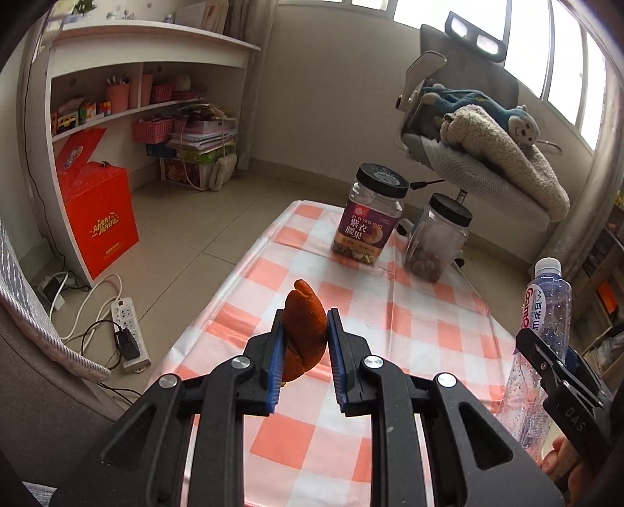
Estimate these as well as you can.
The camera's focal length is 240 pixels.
**Along the viewing direction, how far away is the point at column 137, row 306? Reply in plain English.**
Looks like 54.4 centimeters.

**How far from the camera would you say the point at column 492, row 215 is? Reply in plain English.**
109.2 centimeters from the camera.

**For this image, determine the depth of the point at column 393, row 60. Reply in plain English.**
That's 80.3 centimeters.

**Of the two, the point at column 135, row 387 and the point at column 333, row 94, which one is farther back? Reply in plain English.**
I think the point at column 333, row 94.

**How far does the point at column 462, row 302 lie from the point of view of this shot? Reply in plain English.**
41.6 centimeters or so.

**Work out how far the point at column 462, row 302 is from the point at column 390, row 376. Reply in plain English.**
It comes to 45.7 centimeters.

**How far does the point at column 390, row 376 lie from the point of view of this shot? Reply in plain English.**
I'd estimate 6.9 centimeters.

**Give me the direct distance from the point at column 137, row 306 to the point at column 333, row 94. Reply in plain English.**
Straight line: 120.3 centimeters.

